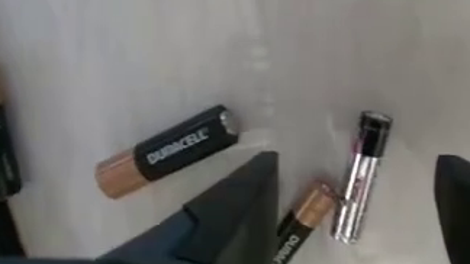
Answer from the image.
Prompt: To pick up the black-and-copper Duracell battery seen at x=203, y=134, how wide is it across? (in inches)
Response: 0.5

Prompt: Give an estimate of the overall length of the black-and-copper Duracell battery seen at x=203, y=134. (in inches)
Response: 2.0

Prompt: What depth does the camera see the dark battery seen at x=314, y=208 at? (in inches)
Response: 5.8

